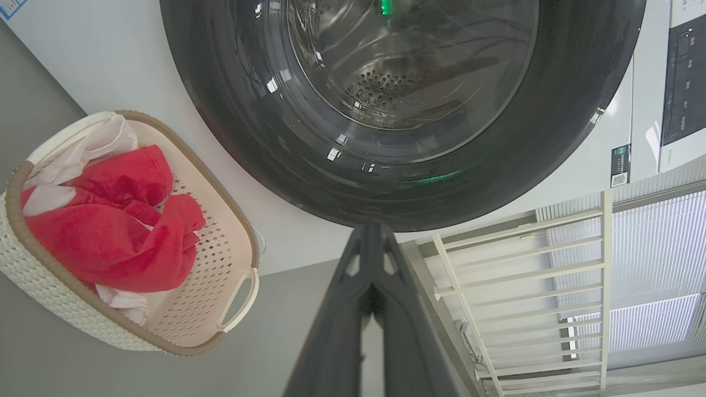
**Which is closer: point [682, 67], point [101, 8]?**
point [682, 67]

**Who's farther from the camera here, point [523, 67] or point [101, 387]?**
point [101, 387]

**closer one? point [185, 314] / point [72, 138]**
point [72, 138]

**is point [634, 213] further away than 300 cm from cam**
no

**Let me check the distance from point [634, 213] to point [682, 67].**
about 143 cm

